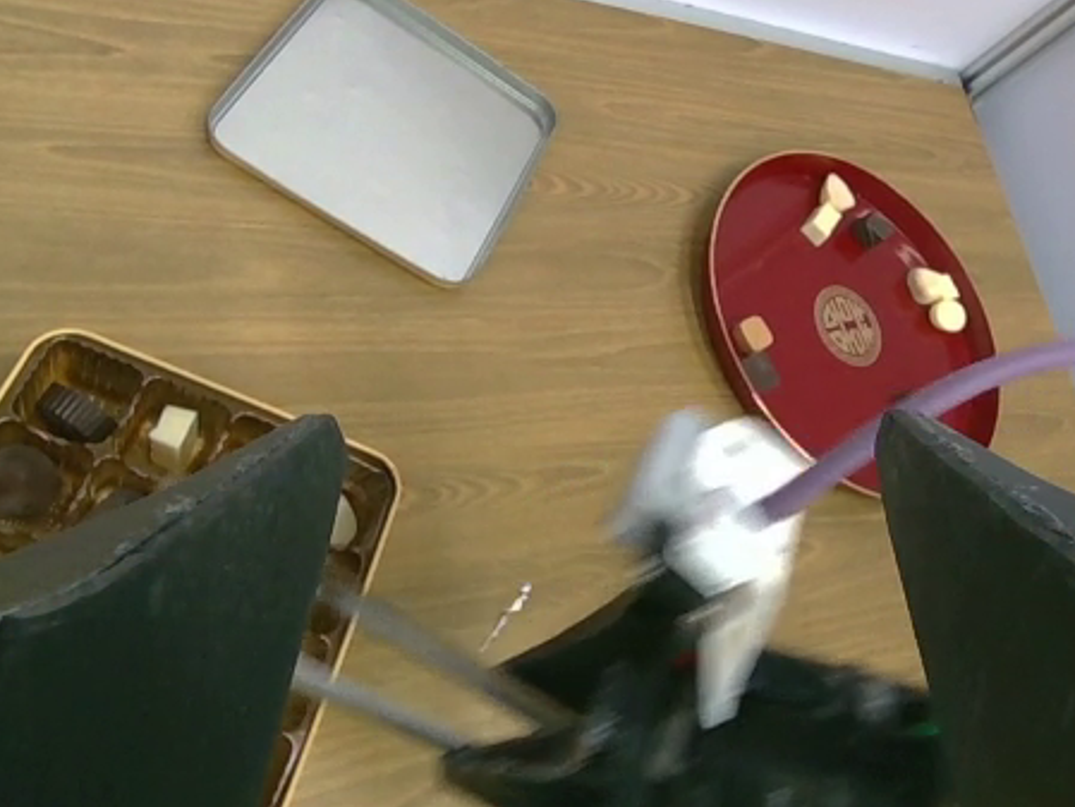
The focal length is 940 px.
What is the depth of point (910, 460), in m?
0.133
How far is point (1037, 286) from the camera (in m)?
0.940
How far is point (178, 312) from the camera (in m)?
0.508
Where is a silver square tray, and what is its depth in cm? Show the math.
Position in the image: (393, 128)
Edges: (267, 47), (515, 201)
Apparent size = sqrt((515 - 267)^2 + (201 - 47)^2) = 292 px
Physical size ≈ 18.8 cm
Distance = focal length * physical size / apparent size = 940 * 18.8 / 292 = 60.5 cm
